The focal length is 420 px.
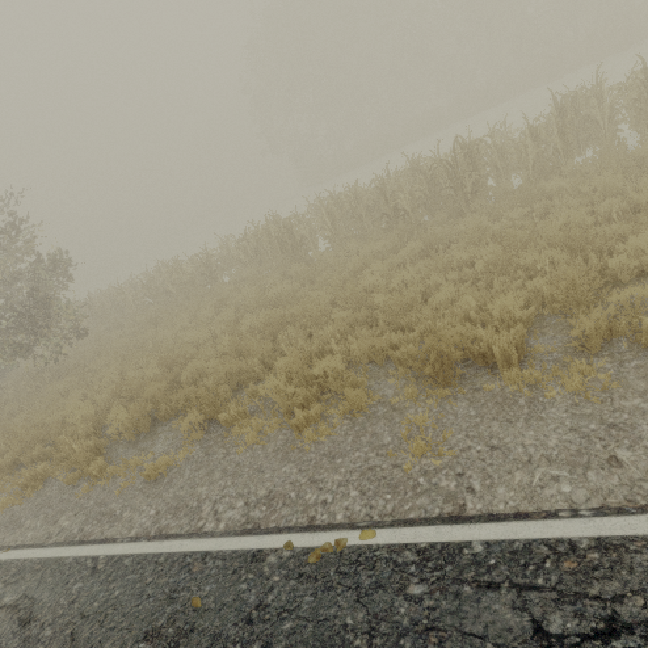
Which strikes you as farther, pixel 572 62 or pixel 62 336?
pixel 572 62

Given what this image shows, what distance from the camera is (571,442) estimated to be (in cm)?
395

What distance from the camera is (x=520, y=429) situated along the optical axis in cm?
432

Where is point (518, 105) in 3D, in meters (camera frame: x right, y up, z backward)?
(12.10, 13.60, -28.55)

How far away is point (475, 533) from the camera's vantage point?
3327mm

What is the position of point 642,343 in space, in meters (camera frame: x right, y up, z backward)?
(3.36, -0.23, -4.74)

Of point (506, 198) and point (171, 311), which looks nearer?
point (506, 198)

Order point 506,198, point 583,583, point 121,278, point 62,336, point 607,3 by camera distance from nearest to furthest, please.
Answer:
point 583,583 → point 506,198 → point 62,336 → point 607,3 → point 121,278

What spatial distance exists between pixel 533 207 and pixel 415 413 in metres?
6.79

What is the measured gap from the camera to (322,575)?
11.4 ft

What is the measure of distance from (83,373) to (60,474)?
5.88m

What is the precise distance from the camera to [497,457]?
13.5 feet

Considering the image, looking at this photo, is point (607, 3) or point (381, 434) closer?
point (381, 434)

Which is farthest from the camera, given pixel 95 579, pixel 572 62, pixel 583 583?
pixel 572 62

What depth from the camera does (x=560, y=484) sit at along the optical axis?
11.7 ft

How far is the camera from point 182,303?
1652cm

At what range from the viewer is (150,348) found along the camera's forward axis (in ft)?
44.1

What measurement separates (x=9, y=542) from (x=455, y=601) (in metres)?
7.06

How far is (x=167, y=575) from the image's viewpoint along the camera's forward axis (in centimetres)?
413
